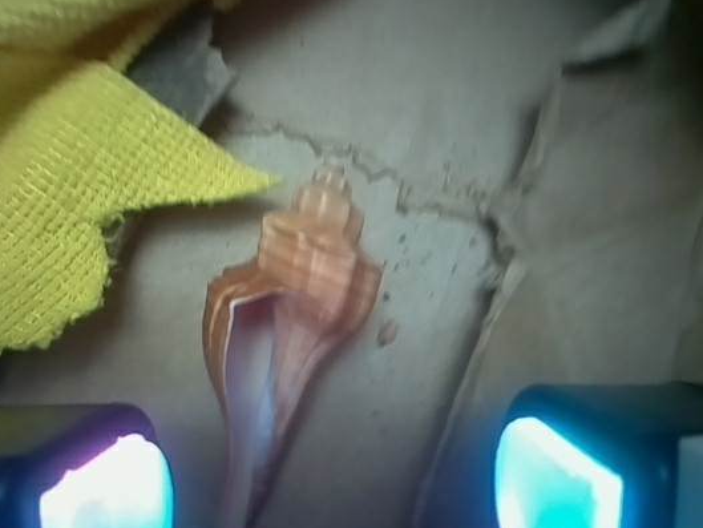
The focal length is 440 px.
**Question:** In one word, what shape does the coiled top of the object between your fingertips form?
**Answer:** Spiral

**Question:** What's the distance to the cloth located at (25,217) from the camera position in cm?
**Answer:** 7.4 cm

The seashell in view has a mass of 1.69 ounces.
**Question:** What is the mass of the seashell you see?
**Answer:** 1.69 ounces

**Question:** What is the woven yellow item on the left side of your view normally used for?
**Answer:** Wiping or cleaning surfaces

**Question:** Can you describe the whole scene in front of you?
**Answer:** I see an orange-brown seashell lying on a worn, brownish-grey surface with torn edges. A yellow woven cloth is at the left, and my two glowing fingertips are at the bottom corners of the view.

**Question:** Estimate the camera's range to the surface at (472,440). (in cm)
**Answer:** 9.5 cm

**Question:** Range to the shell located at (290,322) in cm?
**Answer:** 7.8 cm

